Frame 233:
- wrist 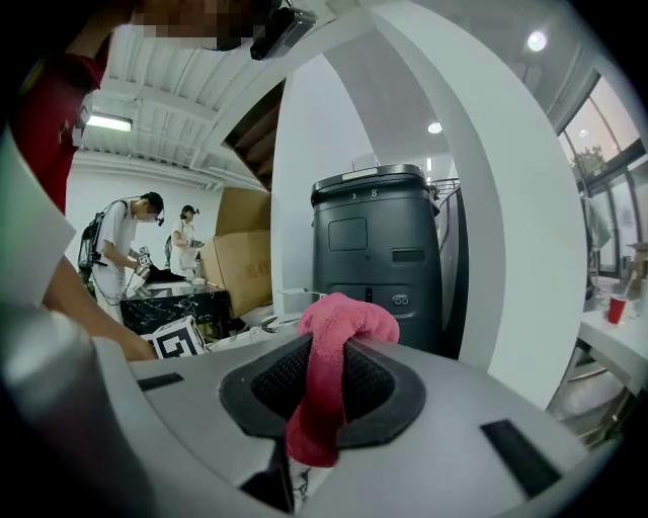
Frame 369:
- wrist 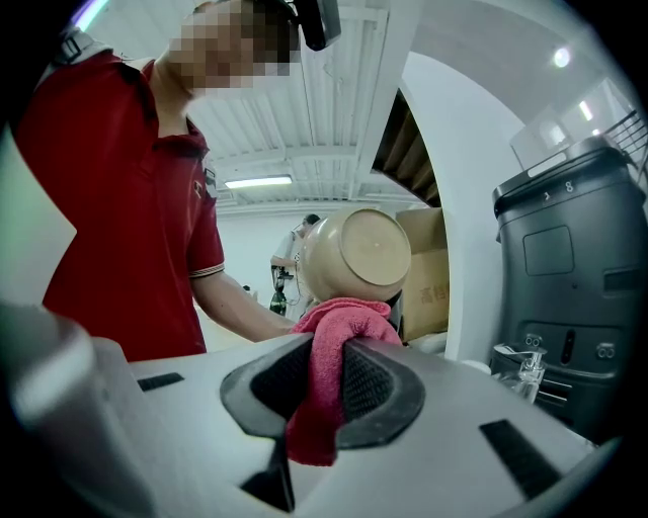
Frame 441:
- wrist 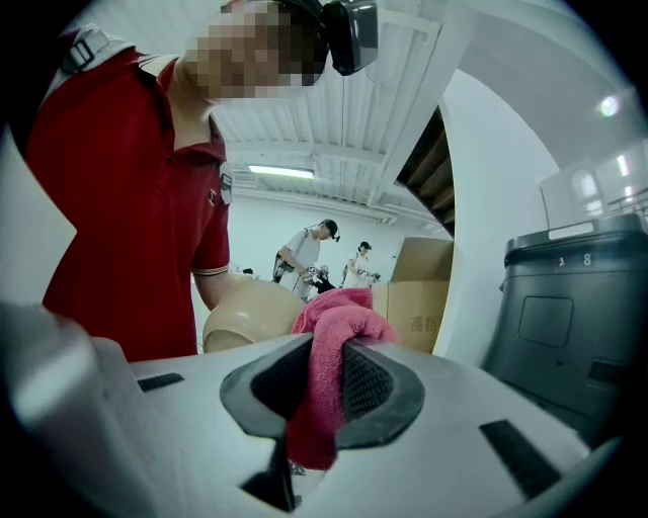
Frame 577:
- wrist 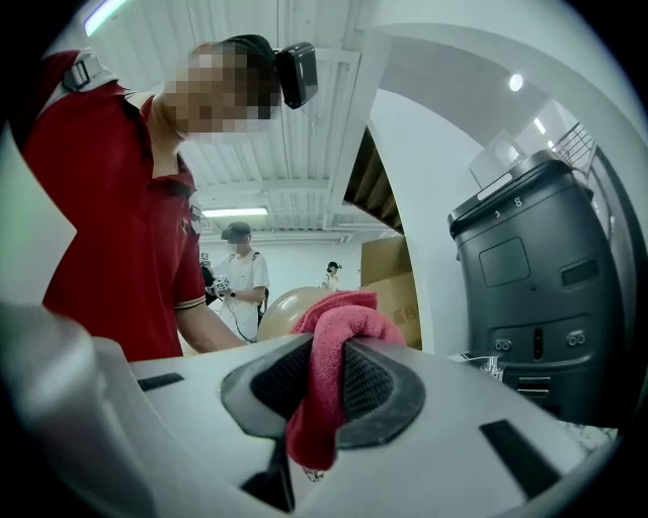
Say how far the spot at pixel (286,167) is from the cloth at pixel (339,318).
2426 millimeters
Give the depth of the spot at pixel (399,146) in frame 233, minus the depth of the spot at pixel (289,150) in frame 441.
1494 millimeters
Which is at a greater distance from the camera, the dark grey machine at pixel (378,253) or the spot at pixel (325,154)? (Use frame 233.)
The spot at pixel (325,154)
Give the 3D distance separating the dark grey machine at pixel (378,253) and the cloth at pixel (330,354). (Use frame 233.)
483 millimeters
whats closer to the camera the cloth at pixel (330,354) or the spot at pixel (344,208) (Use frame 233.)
The cloth at pixel (330,354)
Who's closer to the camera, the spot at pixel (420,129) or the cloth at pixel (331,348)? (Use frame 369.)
The cloth at pixel (331,348)
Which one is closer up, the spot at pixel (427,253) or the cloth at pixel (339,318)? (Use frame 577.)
The cloth at pixel (339,318)
